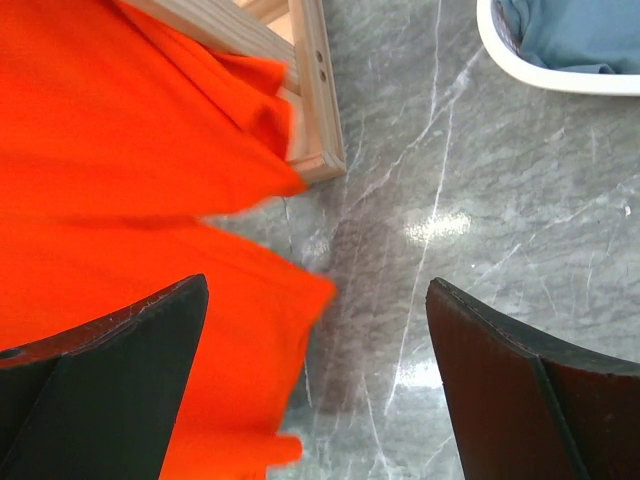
I need to know which is nearer the camera, the point at (369, 374) or the point at (543, 214).

point at (543, 214)

how far away is the point at (487, 190) from the camera in this shot
(in cm) Leave out the unit.

37.1

Depth reading at the point at (612, 101), in cm? Leave out the unit.

32.1

Ranking the point at (284, 22) and the point at (450, 94) by distance from the camera, which comes out farther?

point at (284, 22)

Need depth of the point at (338, 297) from the camera. (in cm) Leave out the unit.

45.5

Can you measure the point at (543, 214) to the point at (338, 297), in cm? Leave out the unit.

22.8

